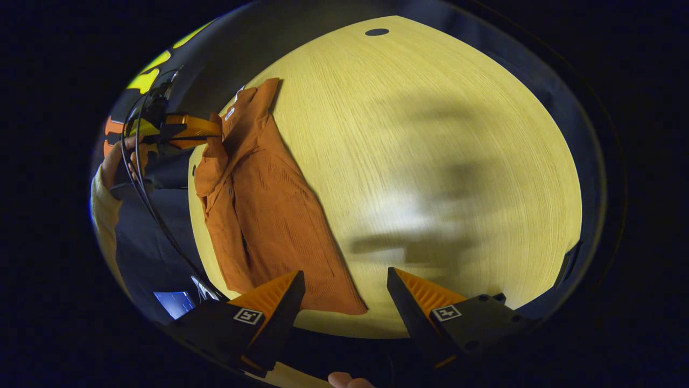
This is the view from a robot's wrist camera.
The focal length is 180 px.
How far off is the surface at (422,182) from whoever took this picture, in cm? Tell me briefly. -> Estimated at 17.4 centimeters.
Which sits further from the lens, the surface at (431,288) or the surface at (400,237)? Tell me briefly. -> Farther: the surface at (400,237)
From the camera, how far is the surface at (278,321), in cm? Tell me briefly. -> Depth: 6.8 centimeters.
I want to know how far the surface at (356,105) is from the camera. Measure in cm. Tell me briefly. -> Somewhere near 20.9 centimeters.
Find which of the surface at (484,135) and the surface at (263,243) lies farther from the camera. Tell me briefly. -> the surface at (263,243)
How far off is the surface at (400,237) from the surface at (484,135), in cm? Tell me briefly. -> approx 17.0 centimeters
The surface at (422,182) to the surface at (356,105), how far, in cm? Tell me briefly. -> approx 14.9 centimeters
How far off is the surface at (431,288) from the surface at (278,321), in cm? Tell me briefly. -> approx 10.3 centimeters
